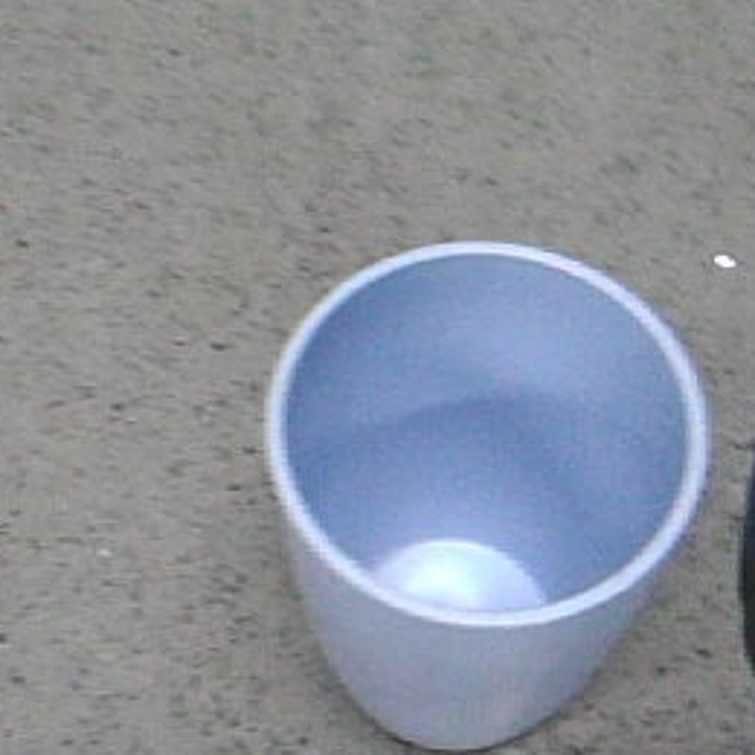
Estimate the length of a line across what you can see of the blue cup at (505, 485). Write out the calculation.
Physical size: about 7.6 cm
Edge pixels: (288, 535), (707, 439)
Apparent size = sqrt((707 - 288)^2 + (535 - 439)^2) = 430 px
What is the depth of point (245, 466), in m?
0.370
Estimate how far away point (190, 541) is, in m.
0.357
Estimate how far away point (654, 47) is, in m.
0.461
